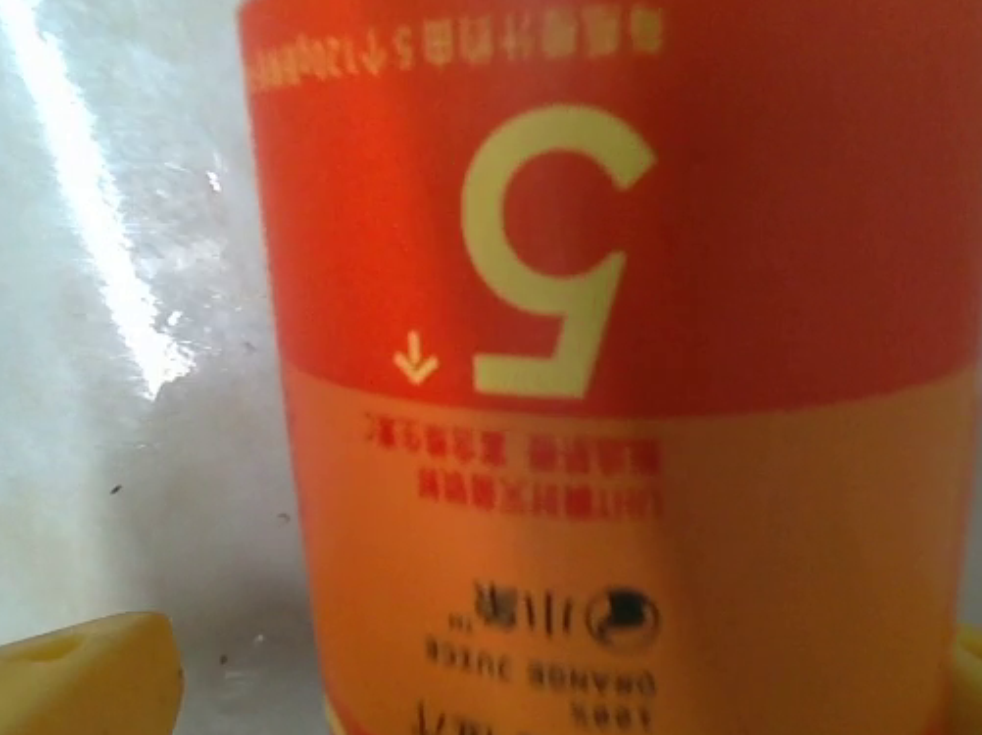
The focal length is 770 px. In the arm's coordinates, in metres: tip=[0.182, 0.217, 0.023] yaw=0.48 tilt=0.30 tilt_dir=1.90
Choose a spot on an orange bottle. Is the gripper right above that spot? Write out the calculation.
Orange bottle: at (636, 373)
Going straight down, the gripper lands at: (516, 595)
Error right in the image ≈ 0.005 m
Error up in the image ≈ 0.042 m
Image right, in the arm's axes = (cos(yaw), sin(yaw)) = (cos(0.48), sin(0.48)) = (0.887, 0.462)
Image up, in the arm's axes = (-sin(yaw), cos(yaw)) = (-0.462, 0.887)
Move = error right * image right + error up * image up = 0.005 * (0.887, 0.462) + 0.042 * (-0.462, 0.887) = (-0.015, 0.040) m
Target = tip + move = (0.182, 0.217) + (-0.015, 0.040) = (0.167, 0.257) m
Length of the move = sqrt((-0.015)^2 + 0.040^2) = 0.043 m
Lined up (within 0.02 m)? 0.043 >= 0.02, so no
